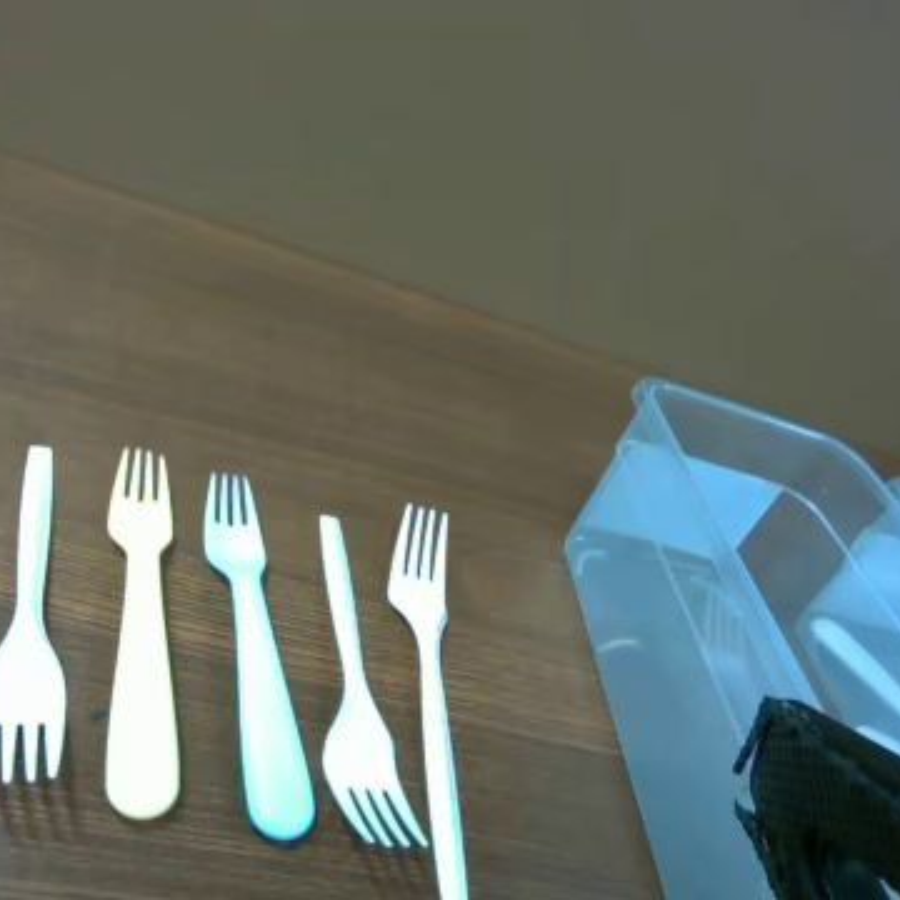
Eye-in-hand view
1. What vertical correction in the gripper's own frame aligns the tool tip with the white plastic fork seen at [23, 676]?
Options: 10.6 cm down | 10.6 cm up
10.6 cm down
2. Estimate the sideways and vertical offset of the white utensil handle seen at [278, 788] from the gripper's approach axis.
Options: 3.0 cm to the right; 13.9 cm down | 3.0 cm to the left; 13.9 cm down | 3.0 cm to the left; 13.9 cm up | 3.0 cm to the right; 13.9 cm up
3.0 cm to the left; 13.9 cm down
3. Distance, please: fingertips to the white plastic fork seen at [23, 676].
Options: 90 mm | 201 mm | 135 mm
201 mm
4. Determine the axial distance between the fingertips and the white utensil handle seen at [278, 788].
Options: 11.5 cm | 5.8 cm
11.5 cm
